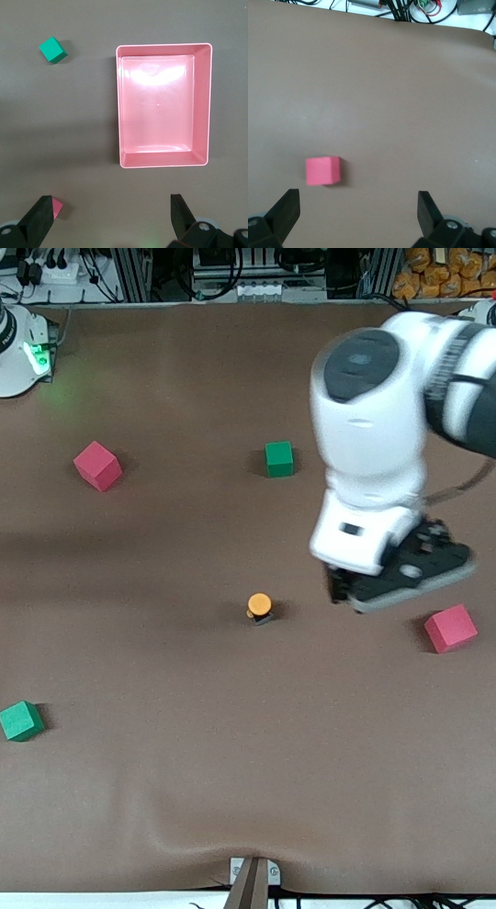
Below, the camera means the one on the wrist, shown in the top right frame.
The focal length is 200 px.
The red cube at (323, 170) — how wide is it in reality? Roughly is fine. Roughly 8 cm
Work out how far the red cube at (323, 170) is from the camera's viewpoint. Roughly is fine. Roughly 44 cm
